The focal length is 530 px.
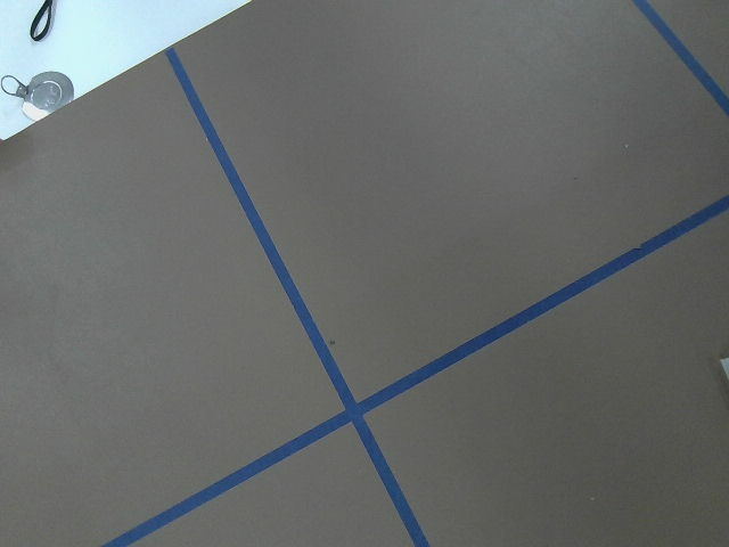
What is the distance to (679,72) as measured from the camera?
465mm

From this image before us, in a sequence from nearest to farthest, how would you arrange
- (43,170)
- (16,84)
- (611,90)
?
(611,90) → (43,170) → (16,84)

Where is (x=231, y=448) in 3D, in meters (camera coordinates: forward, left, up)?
(0.445, 0.112, -0.145)

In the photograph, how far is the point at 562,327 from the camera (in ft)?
1.42

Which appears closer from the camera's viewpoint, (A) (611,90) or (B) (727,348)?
(B) (727,348)

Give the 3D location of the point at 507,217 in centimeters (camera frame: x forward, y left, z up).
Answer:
(45.7, -12.4, 5.1)

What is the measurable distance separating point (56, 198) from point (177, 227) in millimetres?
132

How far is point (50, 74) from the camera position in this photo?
670 millimetres

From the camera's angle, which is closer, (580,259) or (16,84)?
(580,259)

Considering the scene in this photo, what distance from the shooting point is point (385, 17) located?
1.678ft

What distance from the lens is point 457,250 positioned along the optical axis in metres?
0.46

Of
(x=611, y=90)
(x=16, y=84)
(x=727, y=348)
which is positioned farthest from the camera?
(x=16, y=84)

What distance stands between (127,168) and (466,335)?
358mm

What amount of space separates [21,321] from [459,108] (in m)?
0.45

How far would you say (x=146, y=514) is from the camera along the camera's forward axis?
44.3 cm

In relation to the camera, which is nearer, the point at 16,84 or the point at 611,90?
the point at 611,90

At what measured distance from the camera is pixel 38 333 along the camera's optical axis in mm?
489

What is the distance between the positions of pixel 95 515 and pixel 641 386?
0.46m

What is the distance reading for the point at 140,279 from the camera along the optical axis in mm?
487

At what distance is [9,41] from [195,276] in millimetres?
479

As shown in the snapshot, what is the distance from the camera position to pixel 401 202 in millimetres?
472

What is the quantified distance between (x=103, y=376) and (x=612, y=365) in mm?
435

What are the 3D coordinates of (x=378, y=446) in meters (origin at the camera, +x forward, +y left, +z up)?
(0.432, -0.012, -0.139)
